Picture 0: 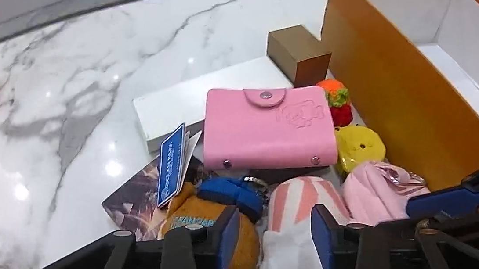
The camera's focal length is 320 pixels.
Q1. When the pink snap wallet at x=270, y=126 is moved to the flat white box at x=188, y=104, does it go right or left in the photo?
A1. left

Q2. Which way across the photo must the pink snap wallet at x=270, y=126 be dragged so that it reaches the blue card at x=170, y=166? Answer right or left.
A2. left

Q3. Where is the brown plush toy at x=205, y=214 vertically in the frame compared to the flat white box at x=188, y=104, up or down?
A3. down

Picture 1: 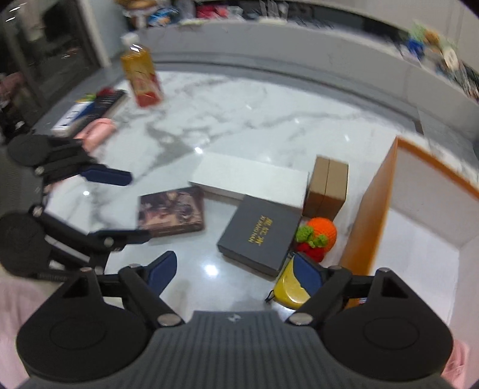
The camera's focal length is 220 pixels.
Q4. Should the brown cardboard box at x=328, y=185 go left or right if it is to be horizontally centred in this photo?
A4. left

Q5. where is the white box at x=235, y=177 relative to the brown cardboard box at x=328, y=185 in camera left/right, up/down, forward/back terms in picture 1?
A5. 10.2cm left, 1.3cm up and 4.8cm forward

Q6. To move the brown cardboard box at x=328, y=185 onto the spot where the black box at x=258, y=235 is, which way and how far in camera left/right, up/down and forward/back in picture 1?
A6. 7.8cm left, 5.3cm down and 0.2cm forward

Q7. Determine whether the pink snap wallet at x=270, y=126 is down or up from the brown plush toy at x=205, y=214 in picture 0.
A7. up

